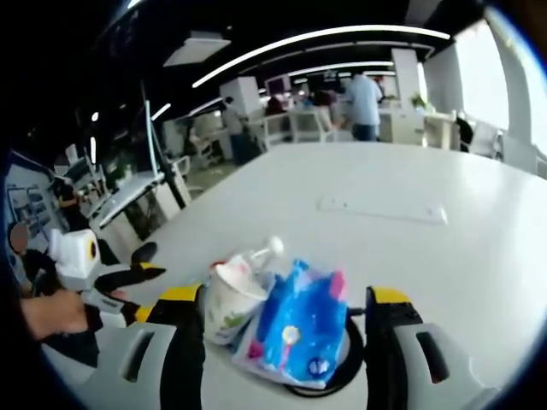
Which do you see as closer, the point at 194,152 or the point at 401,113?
the point at 401,113

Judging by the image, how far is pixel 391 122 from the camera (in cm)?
223.1

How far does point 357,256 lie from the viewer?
265 millimetres

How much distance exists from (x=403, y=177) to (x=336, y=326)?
0.471 m

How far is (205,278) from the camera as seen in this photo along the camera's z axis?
0.286 meters

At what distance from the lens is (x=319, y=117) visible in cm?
195.1

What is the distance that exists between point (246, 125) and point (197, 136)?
1.579m

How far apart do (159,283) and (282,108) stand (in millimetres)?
2623

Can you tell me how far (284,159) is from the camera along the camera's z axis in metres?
0.766

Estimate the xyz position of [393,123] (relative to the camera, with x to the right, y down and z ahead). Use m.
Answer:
(1.760, -1.346, 2.228)

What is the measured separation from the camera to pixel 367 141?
7.332 feet

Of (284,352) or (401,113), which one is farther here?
(401,113)

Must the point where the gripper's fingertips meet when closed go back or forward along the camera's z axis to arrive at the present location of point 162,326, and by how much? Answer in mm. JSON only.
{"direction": "back", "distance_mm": 75}

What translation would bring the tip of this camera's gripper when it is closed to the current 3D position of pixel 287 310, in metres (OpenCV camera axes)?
(-0.006, 0.046, 0.031)

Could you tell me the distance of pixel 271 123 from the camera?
2.391 metres

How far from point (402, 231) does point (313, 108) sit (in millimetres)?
2082

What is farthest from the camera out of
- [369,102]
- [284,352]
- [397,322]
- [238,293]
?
[369,102]

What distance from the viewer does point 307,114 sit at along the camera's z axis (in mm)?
2007

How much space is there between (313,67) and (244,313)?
5985 millimetres

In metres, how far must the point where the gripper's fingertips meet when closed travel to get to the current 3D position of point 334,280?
0.076

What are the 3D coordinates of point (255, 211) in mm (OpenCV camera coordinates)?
(-65, 8, 445)

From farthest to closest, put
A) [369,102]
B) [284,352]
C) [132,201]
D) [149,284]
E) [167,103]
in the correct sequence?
[167,103] → [369,102] → [132,201] → [149,284] → [284,352]

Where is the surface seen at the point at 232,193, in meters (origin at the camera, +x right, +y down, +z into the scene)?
(-0.164, -0.049, 0.572)

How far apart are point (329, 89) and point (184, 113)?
4.257 m

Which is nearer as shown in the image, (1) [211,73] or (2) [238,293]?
(2) [238,293]

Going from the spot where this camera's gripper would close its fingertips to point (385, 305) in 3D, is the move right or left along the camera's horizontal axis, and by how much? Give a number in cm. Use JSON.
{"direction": "right", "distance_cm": 4.3}

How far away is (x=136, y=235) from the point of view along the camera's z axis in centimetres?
128.0
